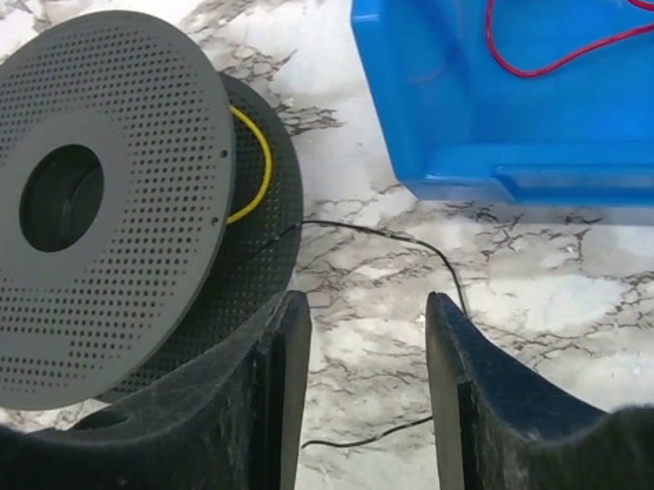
1. If the image is cropped to the columns between its right edge and the grey perforated spool at x=80, y=189's center, is the black perforated spool at x=251, y=274's center inside the crop?
yes
2. To centre the grey perforated spool at x=80, y=189 by trimming the frame, which side should I trim, left or right?
right
